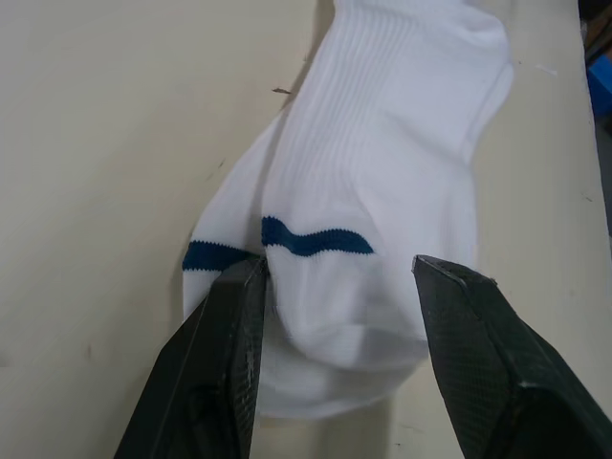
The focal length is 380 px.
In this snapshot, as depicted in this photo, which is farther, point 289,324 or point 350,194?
point 350,194

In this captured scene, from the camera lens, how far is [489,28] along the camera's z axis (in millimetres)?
195

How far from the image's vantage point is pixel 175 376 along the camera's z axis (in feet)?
0.197

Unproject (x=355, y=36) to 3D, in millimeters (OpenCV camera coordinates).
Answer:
(20, -79, 154)

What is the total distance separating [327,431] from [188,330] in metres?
0.053

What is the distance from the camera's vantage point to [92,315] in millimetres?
100

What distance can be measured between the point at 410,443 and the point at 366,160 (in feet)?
0.286

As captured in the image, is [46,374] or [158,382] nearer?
[158,382]

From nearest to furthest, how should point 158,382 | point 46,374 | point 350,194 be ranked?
point 158,382
point 46,374
point 350,194

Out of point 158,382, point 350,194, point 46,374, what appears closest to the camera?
point 158,382

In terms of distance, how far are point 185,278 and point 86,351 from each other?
0.030 m

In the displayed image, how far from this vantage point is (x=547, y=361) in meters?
0.060

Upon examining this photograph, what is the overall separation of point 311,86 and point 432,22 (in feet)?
0.298

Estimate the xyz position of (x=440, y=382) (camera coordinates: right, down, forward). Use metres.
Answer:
(0.031, 0.035, 0.087)

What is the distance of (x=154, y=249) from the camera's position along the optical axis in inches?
4.37

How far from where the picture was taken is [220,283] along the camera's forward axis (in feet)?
0.253

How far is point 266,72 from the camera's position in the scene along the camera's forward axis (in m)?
0.163

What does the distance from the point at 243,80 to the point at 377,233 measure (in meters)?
0.089

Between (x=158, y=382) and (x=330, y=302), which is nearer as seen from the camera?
(x=158, y=382)

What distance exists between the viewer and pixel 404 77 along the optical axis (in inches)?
6.06

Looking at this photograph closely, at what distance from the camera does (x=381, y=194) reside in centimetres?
12.7

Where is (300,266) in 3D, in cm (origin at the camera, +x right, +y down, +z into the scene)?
(-0.2, 1.0, 9.8)

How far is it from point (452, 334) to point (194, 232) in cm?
7.5
